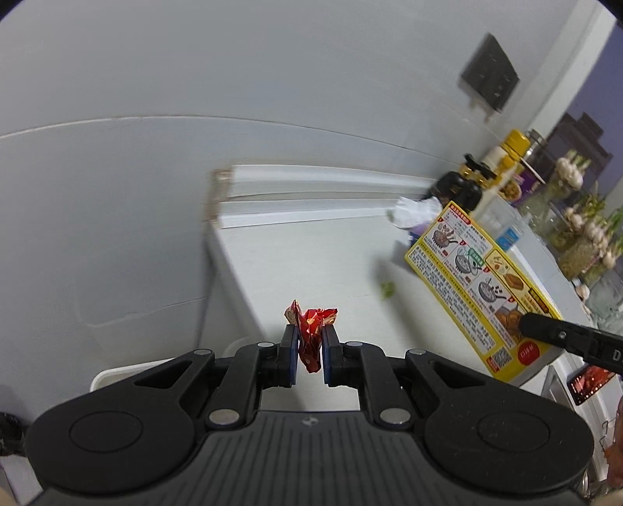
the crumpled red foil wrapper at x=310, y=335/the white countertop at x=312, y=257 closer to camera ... the crumpled red foil wrapper
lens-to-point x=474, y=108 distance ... 352 mm
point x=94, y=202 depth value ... 195 mm
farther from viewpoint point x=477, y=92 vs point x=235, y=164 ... point x=477, y=92
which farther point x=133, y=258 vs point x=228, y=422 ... point x=133, y=258
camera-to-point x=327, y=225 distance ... 344 mm
